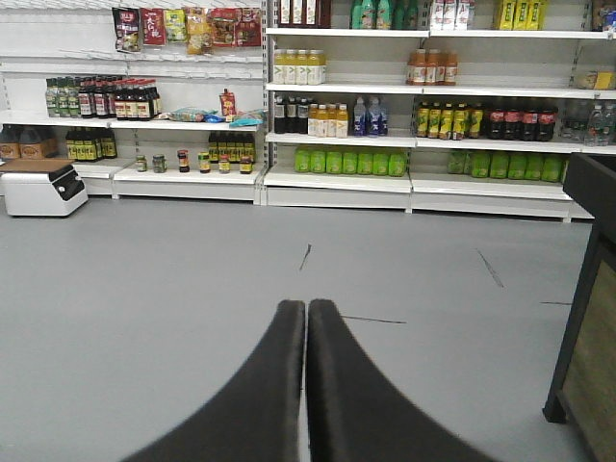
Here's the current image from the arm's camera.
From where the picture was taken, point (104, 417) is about 52 in away.
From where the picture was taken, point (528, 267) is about 86 in away.
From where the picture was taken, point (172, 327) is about 67 in away.
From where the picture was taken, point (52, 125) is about 127 in away.
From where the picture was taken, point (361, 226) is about 103 in away.
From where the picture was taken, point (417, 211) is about 111 in away.
